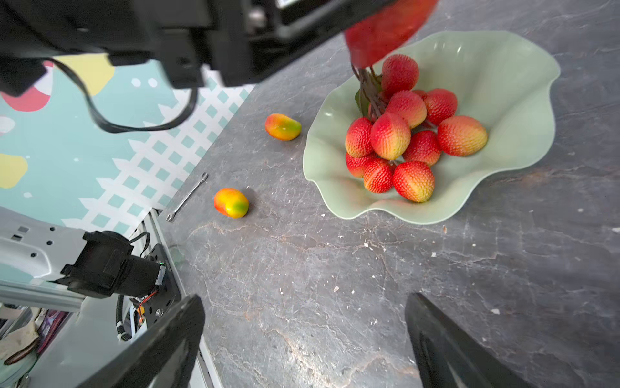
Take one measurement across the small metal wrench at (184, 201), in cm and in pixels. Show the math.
Actual size ≈ 14.9 cm
Endpoints: (168, 221), (207, 173)
Size in the image = √((207 − 168)² + (221 − 173)²) = 62 px
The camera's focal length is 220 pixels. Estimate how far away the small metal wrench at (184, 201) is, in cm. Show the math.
Depth = focal length × actual size ÷ size in the image = 220 × 14.9 ÷ 62 = 52.9 cm
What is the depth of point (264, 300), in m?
0.276
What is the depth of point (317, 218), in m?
0.295
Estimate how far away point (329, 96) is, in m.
0.303
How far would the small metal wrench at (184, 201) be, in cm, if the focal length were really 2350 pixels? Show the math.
Depth = focal length × actual size ÷ size in the image = 2350 × 14.9 ÷ 62 = 564.8 cm
